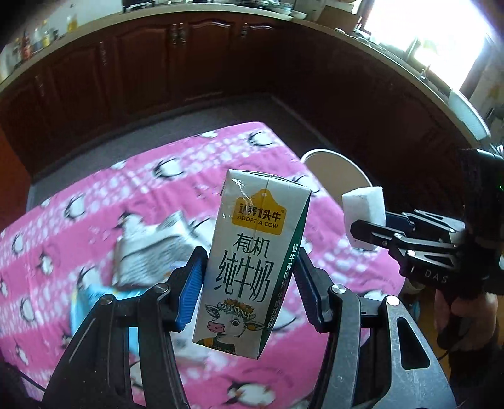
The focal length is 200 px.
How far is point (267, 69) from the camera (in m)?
1.245
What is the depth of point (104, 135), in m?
0.932
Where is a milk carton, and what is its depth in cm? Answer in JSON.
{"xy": [249, 258], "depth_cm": 10.1}
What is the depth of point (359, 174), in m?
0.548
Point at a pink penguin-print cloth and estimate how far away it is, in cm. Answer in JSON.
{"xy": [157, 176], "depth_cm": 30.0}
